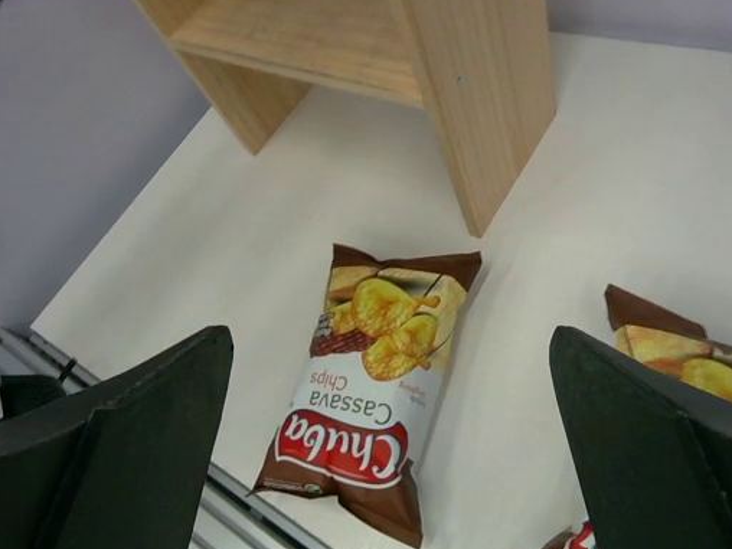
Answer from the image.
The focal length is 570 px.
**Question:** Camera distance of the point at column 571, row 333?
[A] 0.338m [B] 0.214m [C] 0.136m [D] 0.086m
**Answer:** C

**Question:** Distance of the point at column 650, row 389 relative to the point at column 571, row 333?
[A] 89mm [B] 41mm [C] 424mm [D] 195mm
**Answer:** B

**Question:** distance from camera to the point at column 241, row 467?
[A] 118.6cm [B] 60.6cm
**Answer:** B

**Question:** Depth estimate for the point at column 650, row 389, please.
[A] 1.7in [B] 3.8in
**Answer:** B

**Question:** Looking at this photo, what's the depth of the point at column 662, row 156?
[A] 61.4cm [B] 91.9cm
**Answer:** A

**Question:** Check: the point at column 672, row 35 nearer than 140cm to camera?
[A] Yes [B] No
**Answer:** A

